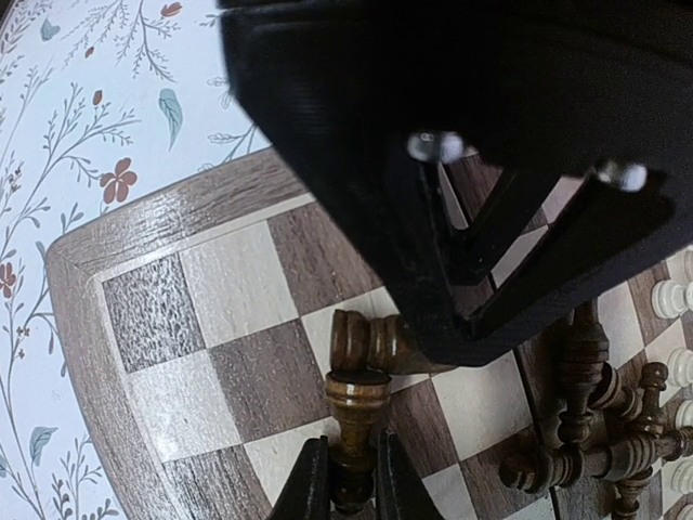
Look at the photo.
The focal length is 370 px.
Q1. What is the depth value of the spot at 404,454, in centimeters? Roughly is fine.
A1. 8 centimeters.

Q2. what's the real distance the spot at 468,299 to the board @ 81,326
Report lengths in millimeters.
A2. Looks like 126 millimeters.

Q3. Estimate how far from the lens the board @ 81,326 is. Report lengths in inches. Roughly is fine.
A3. That's 4 inches.

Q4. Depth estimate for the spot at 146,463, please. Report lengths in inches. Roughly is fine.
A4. It's about 4 inches away.

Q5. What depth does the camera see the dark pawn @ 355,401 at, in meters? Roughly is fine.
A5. It's roughly 0.08 meters from the lens.

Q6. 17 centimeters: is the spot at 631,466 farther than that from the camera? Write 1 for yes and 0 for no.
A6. 0

